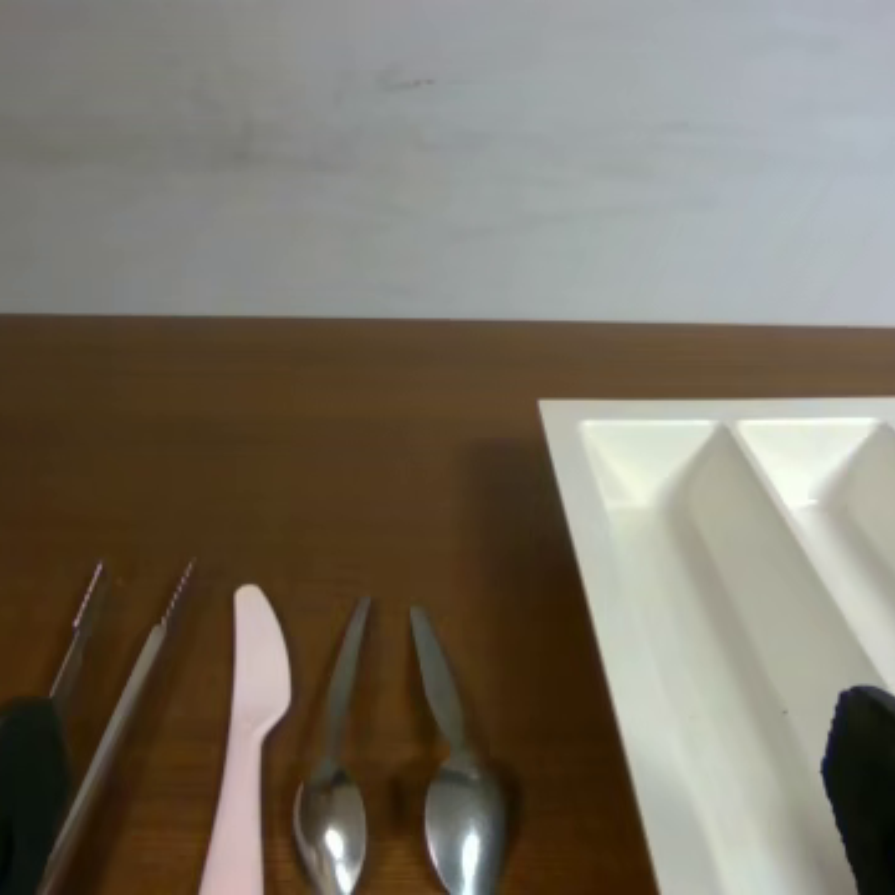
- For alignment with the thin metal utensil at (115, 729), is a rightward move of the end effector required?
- nope
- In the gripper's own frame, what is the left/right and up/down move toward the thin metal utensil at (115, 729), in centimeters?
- left 12.4 centimeters, then down 15.2 centimeters
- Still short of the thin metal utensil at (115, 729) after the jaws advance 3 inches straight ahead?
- yep
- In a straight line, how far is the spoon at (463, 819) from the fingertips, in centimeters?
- about 18.1 centimeters
